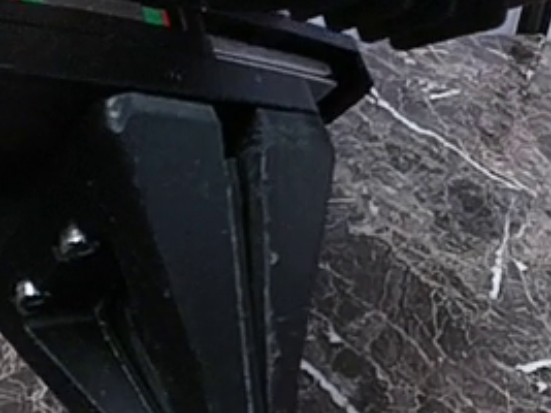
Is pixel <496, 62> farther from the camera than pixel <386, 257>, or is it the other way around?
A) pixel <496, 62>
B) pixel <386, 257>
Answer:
A
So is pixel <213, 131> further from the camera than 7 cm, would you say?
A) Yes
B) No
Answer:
A
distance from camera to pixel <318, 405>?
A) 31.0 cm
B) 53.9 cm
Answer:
A
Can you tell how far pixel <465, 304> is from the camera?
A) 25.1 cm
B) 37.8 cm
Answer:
B
